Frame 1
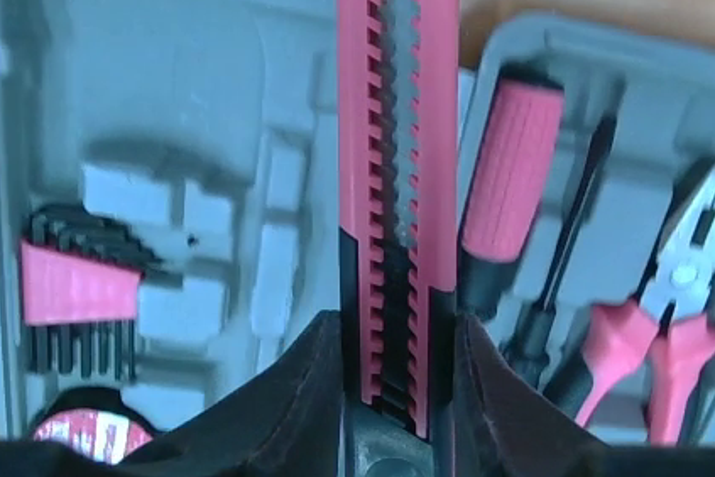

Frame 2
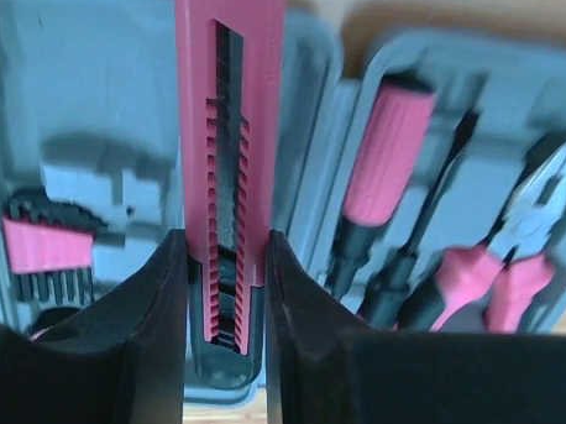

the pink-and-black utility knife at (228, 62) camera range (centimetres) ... 10.8
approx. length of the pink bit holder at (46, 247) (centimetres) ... 3.4
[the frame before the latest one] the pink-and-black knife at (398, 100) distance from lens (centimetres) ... 12.8
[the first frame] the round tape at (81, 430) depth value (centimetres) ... 22.2
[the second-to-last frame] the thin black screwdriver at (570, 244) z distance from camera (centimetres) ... 20.9
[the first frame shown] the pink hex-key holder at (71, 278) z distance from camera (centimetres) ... 20.2
